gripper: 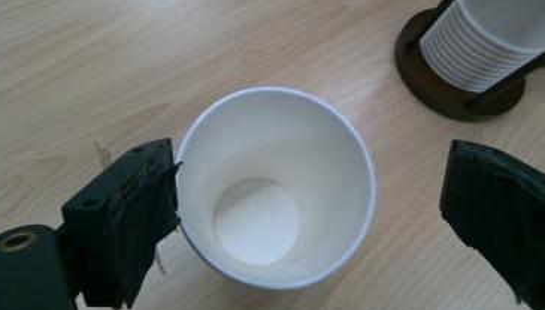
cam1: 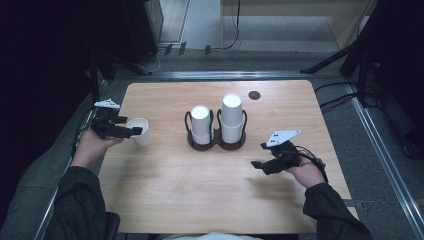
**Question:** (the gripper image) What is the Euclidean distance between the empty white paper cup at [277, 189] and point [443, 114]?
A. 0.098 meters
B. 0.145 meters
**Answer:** B

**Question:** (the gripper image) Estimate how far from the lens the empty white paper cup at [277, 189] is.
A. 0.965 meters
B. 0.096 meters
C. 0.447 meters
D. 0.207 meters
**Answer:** D

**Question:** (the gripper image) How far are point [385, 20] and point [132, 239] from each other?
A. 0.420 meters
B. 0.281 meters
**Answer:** B

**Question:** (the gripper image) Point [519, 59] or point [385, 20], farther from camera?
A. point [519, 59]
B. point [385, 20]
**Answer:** B

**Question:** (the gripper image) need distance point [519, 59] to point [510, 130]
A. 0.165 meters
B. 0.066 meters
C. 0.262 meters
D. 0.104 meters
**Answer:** B

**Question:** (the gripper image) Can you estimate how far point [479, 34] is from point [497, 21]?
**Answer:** 0.012 meters

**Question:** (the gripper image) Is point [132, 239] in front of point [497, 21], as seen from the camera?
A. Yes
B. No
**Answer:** A

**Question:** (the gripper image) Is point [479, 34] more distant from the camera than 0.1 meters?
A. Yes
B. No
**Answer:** A

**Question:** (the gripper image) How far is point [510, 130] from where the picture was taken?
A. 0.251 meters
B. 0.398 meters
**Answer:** A

